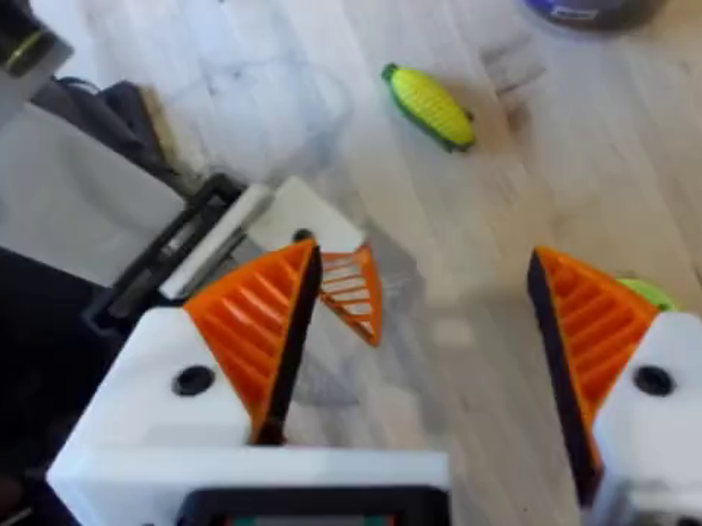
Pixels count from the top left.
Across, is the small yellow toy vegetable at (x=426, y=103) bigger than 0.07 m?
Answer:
No.
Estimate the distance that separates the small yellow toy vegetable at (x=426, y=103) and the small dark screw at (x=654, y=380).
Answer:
348 mm.
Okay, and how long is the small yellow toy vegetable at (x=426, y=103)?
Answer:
97 mm.
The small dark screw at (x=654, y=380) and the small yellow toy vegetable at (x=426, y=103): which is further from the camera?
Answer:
The small yellow toy vegetable.
